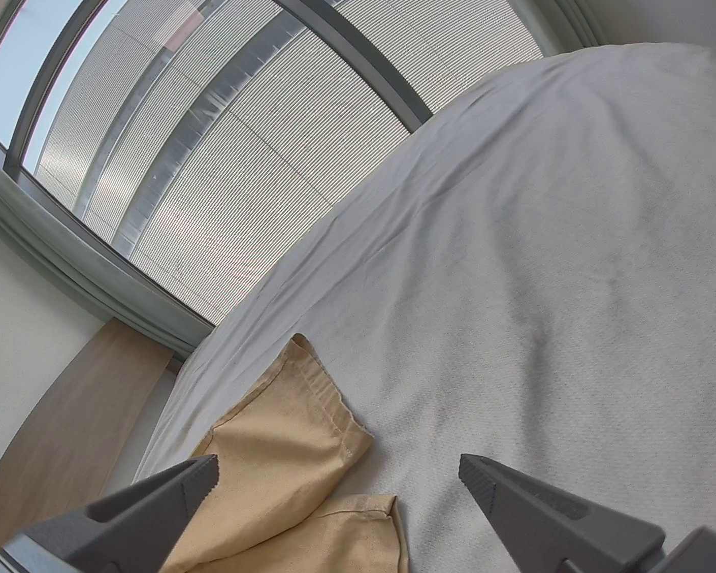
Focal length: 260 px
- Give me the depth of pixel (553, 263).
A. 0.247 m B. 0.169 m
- B. 0.169 m
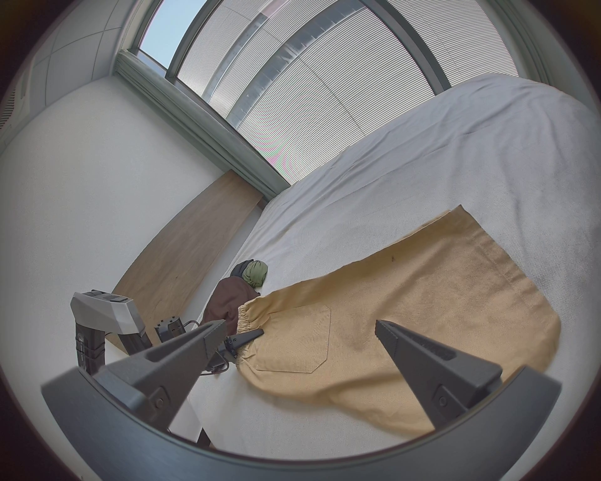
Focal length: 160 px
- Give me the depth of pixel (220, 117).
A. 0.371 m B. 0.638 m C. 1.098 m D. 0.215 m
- C. 1.098 m
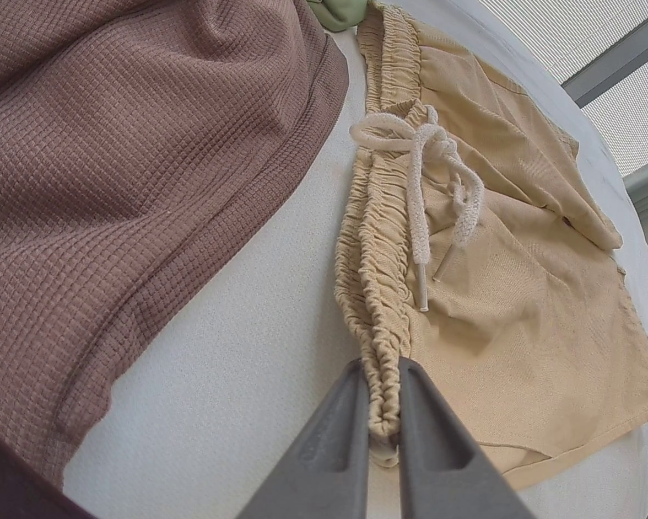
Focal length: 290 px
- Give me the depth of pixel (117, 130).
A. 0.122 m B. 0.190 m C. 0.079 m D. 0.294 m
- C. 0.079 m
